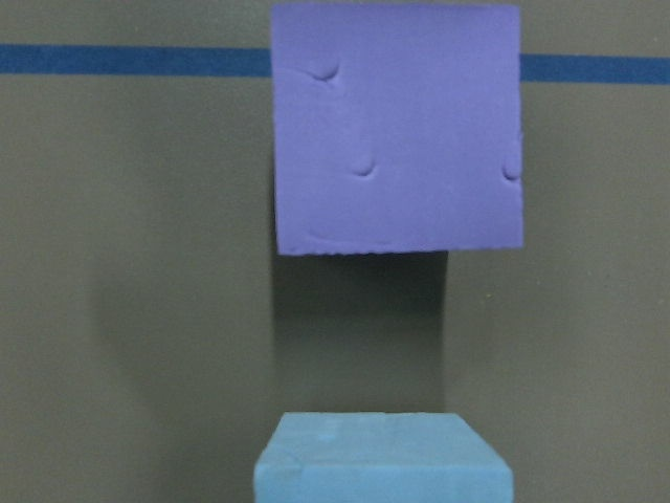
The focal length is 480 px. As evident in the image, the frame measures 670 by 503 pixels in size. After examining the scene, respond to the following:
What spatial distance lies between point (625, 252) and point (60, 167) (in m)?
0.210

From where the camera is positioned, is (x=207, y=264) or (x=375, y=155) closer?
(x=375, y=155)

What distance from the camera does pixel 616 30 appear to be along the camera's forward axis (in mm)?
180

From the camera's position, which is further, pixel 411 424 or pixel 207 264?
pixel 207 264

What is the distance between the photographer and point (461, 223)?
4.65 inches

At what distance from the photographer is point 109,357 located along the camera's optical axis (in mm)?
173

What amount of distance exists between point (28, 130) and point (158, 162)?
0.149ft

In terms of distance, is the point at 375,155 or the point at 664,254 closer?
the point at 375,155

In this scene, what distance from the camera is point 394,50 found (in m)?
0.116

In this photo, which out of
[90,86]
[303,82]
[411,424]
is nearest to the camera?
[303,82]

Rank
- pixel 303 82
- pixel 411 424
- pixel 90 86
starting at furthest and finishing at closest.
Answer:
pixel 90 86
pixel 411 424
pixel 303 82

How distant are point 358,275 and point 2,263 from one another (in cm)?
12.6

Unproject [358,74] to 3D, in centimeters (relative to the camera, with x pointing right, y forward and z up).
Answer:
(0.6, 11.6, 4.2)

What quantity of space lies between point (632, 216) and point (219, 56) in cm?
16.5

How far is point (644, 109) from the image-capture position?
0.182 m

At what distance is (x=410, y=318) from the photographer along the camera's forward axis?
0.180 metres

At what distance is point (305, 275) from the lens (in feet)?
0.579

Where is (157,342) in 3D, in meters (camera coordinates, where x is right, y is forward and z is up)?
(-0.064, 0.174, -0.033)

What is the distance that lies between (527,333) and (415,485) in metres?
0.095

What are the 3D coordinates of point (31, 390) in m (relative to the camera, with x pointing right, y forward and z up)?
(-0.108, 0.171, -0.050)

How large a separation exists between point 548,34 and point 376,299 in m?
0.117

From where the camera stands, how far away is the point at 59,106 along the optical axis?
0.168m

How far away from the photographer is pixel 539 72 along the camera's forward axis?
0.179 meters
